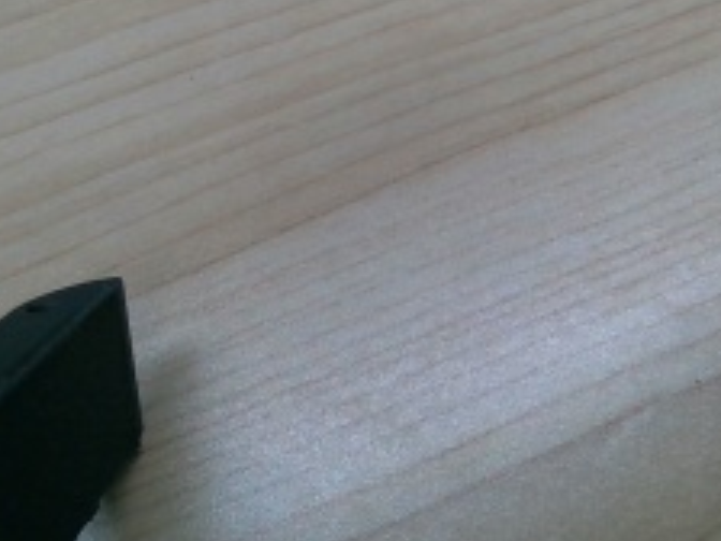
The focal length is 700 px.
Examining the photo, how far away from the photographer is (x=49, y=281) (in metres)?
0.138

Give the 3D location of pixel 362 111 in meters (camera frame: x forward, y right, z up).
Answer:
(0.153, 0.000, 0.035)

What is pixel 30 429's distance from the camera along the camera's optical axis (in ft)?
0.238

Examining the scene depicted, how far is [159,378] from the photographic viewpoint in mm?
129

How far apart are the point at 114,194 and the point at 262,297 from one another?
4.0cm

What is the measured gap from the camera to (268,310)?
13.4cm

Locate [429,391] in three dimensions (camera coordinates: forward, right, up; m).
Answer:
(0.125, 0.013, -0.022)

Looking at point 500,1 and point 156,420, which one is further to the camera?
point 500,1

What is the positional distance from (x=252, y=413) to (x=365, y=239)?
0.130 feet

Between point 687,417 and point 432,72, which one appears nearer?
point 687,417

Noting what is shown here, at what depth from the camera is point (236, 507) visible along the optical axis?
0.389ft

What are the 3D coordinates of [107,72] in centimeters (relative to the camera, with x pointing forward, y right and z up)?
(16.1, -5.7, 4.5)

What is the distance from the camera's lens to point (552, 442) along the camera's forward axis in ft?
0.395

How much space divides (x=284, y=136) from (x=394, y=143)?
0.077 feet

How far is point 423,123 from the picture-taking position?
0.150m

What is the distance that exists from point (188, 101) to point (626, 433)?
113mm

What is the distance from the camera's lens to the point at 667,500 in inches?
4.53

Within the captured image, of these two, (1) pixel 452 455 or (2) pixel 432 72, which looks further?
(2) pixel 432 72

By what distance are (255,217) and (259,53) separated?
0.044m

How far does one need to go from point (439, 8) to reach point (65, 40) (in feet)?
0.289

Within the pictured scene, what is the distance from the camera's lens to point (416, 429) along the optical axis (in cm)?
12.2
